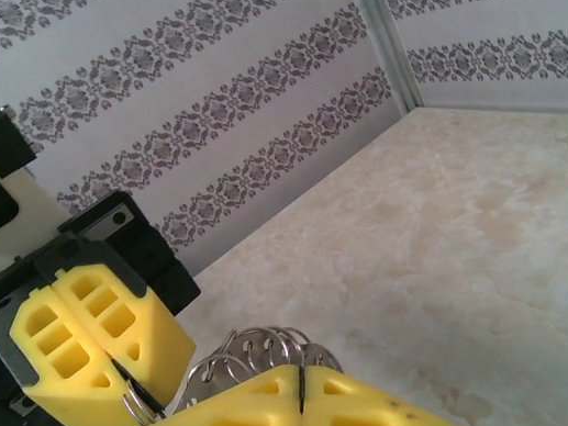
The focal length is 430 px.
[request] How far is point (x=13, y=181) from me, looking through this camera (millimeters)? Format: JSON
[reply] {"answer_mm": 173}
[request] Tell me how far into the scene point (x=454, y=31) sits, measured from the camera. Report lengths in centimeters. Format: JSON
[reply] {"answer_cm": 72.7}
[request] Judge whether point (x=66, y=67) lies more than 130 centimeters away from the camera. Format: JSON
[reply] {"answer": false}
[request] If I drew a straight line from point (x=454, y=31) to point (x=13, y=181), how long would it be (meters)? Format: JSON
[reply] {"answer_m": 0.742}
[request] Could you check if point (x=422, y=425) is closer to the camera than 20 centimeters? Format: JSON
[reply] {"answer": true}
